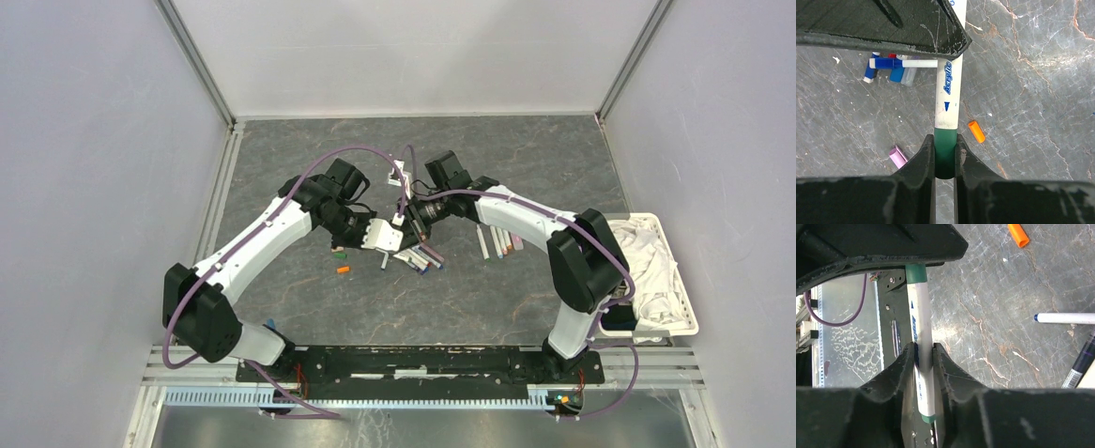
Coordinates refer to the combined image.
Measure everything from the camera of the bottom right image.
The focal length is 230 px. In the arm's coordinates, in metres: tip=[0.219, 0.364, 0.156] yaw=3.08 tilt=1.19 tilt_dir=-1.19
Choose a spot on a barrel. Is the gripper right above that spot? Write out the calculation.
Barrel: at (920, 315)
Where the gripper would land: (1022, 346)
Gap right in the image ~ 0.010 m, ignoring height (the point only appears left of the landing spot because of the viewpoint)
Gap up in the image ~ 0.018 m
Image right, in the arm's axes = (cos(yaw), sin(yaw)) = (cos(3.08), sin(3.08)) = (-0.998, 0.062)
Image up, in the arm's axes = (-sin(yaw), cos(yaw)) = (-0.062, -0.998)
Move = gap right * image right + gap up * image up = 0.010 * (-0.998, 0.062) + 0.018 * (-0.062, -0.998) = (-0.011, -0.017) m
New position = tip + move = (0.219, 0.364) + (-0.011, -0.017) = (0.208, 0.347) m
Distance to move = sqrt((-0.011)**2 + (-0.017)**2) = 0.02025 m
Lined up (within 0.02 m)? 0.02025 >= 0.02, so no
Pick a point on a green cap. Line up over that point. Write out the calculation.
Green cap: at (916, 274)
Where the gripper would land: (1022, 346)
Gap right in the image ~ 0.014 m, ignoring height (the point only appears left of the landing spot because of the viewpoint)
Gap up in the image ~ 0.041 m
Image right, in the arm's axes = (cos(yaw), sin(yaw)) = (cos(3.08), sin(3.08)) = (-0.998, 0.062)
Image up, in the arm's axes = (-sin(yaw), cos(yaw)) = (-0.062, -0.998)
Move = gap right * image right + gap up * image up = 0.014 * (-0.998, 0.062) + 0.041 * (-0.062, -0.998) = (-0.017, -0.040) m
New position = tip + move = (0.219, 0.364) + (-0.017, -0.040) = (0.202, 0.324) m
Distance to move = sqrt((-0.017)**2 + (-0.040)**2) = 0.043 m
Lined up before moving (within 0.02 m)? 0.043 >= 0.02, so no
